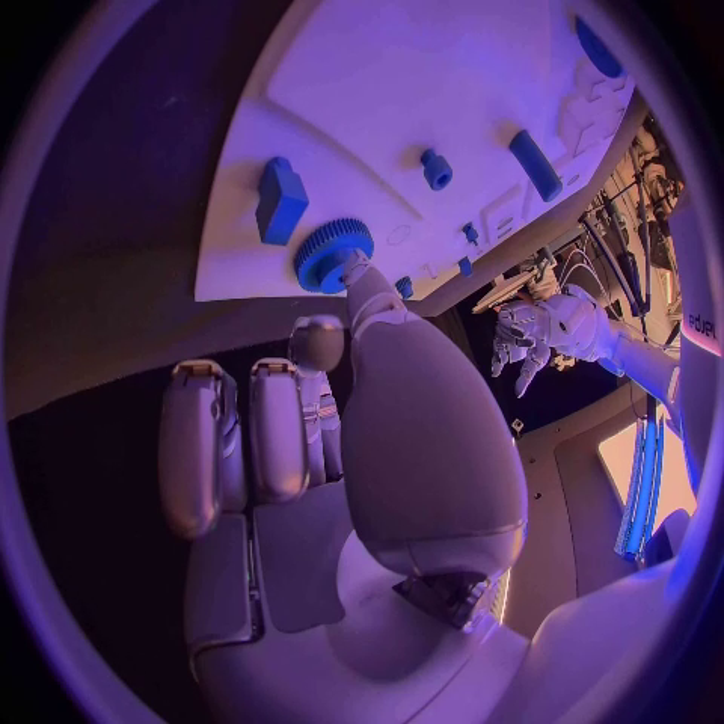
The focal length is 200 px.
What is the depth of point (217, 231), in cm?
8.4
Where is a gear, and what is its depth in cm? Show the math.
Pixel: (331, 252)
Endpoints: (304, 289), (361, 220)
Span in pixels = sqrt((361 - 304)**2 + (289 - 220)**2) = 89 px
Physical span ~ 5.6 cm
Depth = focal length * physical span / span in pixels = 200 * 5.6 / 89 = 12.6 cm
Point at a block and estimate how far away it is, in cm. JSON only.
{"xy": [281, 198], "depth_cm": 6.3}
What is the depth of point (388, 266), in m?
0.210
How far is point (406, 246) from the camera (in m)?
0.188
